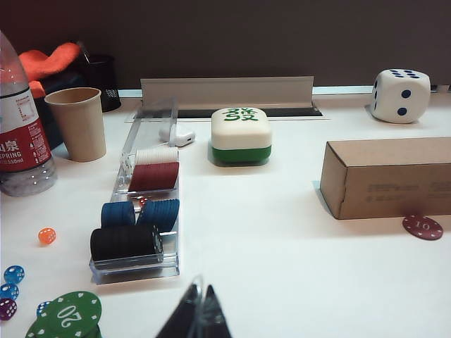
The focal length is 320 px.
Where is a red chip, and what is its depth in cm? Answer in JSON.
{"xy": [421, 227], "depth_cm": 34.1}
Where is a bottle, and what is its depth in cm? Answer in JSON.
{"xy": [27, 165], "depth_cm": 38.3}
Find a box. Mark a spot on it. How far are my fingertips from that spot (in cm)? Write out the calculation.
Where the fingertips would meet: pixel (200, 298), depth ≈ 9.5 cm
Box: pixel (395, 177), depth ≈ 33.4 cm
Ahead = object depth - fingertip depth = 33.4 - 9.5 = 23.9 cm
Right of the fingertips ≈ 18.0 cm
Down from the fingertips ≈ -3.0 cm
Total distance = sqrt(ahead^2 + right^2 + down^2) = sqrt(23.9^2 + 18.0^2 + (-3.0)^2) = 30.1 cm
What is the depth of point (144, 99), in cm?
69.8
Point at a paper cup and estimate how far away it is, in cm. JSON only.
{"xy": [75, 107], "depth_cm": 42.9}
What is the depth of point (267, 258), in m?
0.308
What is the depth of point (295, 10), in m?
0.644
